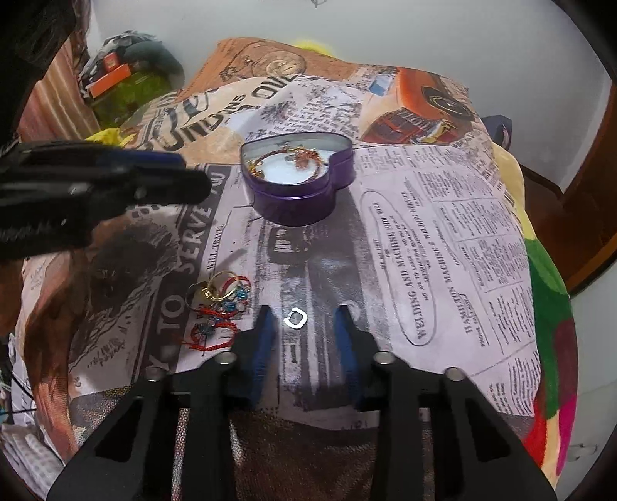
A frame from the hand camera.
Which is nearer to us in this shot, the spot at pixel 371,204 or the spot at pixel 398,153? The spot at pixel 371,204
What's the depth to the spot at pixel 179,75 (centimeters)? Approx. 116.4 centimeters
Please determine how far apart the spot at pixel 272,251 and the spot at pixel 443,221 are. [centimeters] Approx. 13.3 centimeters
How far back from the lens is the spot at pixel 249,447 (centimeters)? Approx. 7.8 centimeters
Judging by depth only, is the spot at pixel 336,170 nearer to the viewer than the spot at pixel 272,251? No
